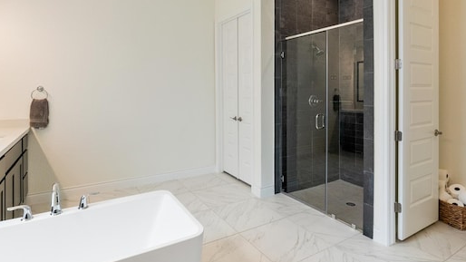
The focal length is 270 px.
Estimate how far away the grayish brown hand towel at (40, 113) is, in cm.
307.4
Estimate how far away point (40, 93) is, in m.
3.15
